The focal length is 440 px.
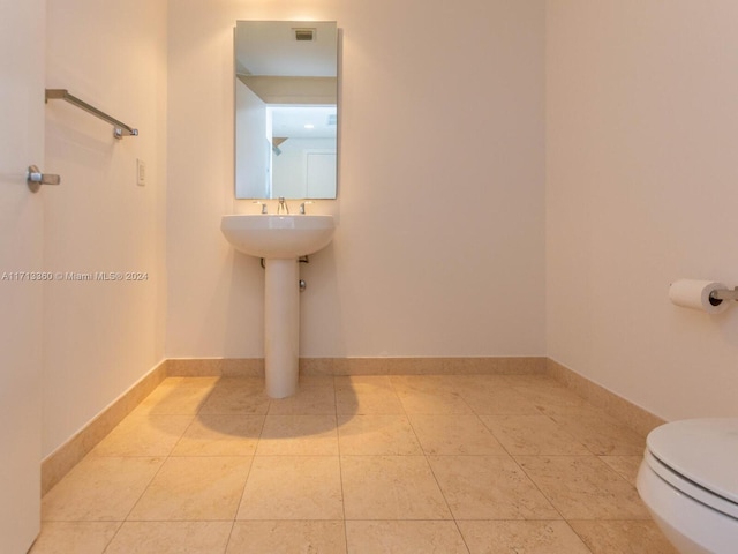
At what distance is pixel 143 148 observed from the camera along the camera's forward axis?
2.01 m

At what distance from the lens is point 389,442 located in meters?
1.59

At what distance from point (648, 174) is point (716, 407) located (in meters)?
0.82

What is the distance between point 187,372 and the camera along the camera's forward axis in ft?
7.57

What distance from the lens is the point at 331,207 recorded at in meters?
2.35

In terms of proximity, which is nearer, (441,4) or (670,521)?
(670,521)

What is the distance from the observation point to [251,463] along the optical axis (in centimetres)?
143

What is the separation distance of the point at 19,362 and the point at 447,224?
1919mm

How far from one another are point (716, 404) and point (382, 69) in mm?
2054

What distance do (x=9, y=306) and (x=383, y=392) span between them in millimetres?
1535

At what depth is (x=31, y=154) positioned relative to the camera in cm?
102

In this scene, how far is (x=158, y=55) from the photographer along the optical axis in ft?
7.07

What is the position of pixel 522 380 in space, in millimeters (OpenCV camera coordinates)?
(816, 547, 2324)

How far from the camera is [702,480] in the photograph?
639mm

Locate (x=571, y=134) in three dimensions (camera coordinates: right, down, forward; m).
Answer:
(0.99, -0.70, 2.15)

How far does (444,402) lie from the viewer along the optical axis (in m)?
2.01

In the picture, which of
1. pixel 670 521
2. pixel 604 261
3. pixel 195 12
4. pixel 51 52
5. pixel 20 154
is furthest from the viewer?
pixel 195 12

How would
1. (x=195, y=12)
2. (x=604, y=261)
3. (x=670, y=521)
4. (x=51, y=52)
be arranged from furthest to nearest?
(x=195, y=12)
(x=604, y=261)
(x=51, y=52)
(x=670, y=521)

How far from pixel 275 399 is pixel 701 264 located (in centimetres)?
172

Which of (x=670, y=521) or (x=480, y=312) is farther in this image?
(x=480, y=312)

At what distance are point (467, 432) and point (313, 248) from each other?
3.28ft

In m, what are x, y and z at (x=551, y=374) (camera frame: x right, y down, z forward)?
(0.98, 0.52, 2.36)

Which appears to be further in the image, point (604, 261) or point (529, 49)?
point (529, 49)
